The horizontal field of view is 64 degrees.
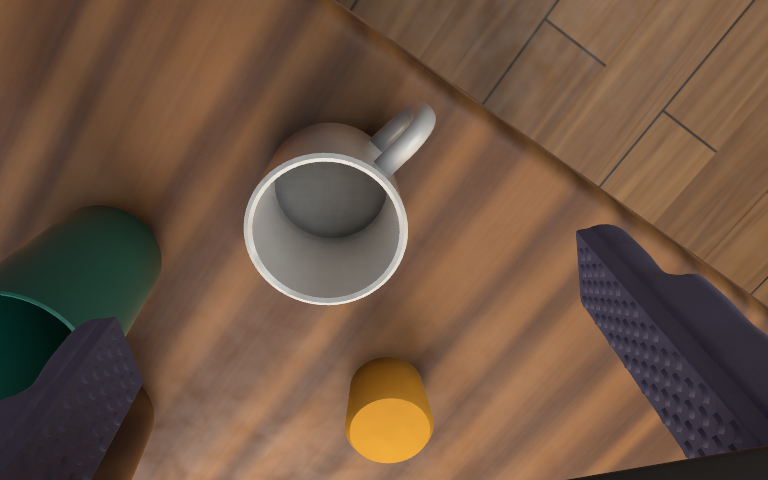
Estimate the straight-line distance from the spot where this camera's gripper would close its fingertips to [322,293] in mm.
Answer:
163

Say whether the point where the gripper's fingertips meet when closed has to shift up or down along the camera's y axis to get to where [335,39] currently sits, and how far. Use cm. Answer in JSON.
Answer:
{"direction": "up", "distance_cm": 12.6}

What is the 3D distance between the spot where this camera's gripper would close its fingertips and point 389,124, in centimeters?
20.0

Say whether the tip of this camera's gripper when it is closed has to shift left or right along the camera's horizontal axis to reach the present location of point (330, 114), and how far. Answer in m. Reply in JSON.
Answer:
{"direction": "left", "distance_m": 0.023}

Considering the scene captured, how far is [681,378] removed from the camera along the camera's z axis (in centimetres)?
9.9

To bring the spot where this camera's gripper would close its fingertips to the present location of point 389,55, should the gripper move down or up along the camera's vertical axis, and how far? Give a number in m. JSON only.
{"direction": "up", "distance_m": 0.119}

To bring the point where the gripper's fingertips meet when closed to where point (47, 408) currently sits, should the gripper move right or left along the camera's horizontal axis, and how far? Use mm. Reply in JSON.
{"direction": "left", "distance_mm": 56}

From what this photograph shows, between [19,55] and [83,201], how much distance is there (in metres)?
0.085

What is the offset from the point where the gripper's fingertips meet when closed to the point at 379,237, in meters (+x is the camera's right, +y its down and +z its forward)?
(0.006, -0.018, 0.193)

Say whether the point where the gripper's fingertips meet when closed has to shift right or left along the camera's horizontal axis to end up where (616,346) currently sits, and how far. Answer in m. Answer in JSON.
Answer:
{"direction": "right", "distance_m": 0.056}

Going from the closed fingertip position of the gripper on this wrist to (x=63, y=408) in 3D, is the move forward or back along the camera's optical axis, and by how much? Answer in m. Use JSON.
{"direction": "back", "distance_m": 0.030}

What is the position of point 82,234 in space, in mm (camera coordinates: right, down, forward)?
(-157, -3, 323)

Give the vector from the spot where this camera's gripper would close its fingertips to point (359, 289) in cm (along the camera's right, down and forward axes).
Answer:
(-0.4, 0.8, 15.8)

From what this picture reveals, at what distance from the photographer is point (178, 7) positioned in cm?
32.9

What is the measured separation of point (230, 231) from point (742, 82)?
1.071m

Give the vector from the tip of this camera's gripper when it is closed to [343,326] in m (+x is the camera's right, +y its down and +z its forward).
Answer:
(-0.019, 0.040, 0.256)

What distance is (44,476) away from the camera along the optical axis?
112 millimetres

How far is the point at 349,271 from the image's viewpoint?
0.332m

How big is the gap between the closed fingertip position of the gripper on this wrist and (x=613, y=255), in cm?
6.2

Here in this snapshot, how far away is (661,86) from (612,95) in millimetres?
88
